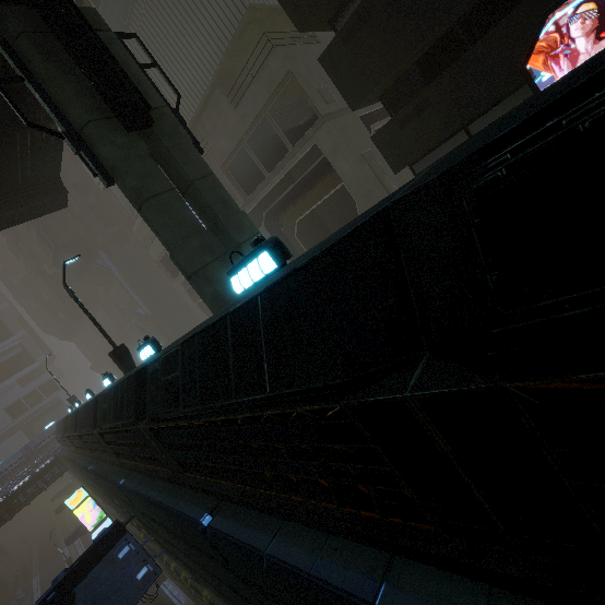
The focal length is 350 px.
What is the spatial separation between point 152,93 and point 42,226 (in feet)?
130

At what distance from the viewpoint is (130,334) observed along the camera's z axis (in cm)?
5053

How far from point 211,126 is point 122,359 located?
15.0m

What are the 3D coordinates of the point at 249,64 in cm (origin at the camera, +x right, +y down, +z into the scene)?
(-299, -1352, 1911)

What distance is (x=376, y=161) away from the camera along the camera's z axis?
1807 centimetres

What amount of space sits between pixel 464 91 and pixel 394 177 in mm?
9607

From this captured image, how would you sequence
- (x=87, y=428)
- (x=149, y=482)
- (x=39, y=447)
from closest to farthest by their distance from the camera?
(x=149, y=482) → (x=87, y=428) → (x=39, y=447)

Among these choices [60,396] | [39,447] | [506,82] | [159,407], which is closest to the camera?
[159,407]

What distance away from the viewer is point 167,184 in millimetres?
7356

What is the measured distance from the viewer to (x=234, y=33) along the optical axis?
16161 mm

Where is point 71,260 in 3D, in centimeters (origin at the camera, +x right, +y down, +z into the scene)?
(-901, -168, 1350)

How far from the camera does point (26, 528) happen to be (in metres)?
74.7

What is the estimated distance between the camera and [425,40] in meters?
9.35

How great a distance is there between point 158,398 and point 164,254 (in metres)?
30.2

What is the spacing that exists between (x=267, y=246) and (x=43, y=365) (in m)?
78.5

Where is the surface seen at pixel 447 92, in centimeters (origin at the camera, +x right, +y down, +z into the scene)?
(405, -589, 949)

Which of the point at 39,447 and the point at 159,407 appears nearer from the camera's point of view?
the point at 159,407

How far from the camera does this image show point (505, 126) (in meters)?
1.73

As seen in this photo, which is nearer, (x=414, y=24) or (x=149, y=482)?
(x=149, y=482)

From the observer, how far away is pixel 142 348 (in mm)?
9289

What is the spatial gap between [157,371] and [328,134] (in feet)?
49.2

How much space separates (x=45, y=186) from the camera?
50.8ft

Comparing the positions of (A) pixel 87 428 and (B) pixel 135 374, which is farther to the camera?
(A) pixel 87 428
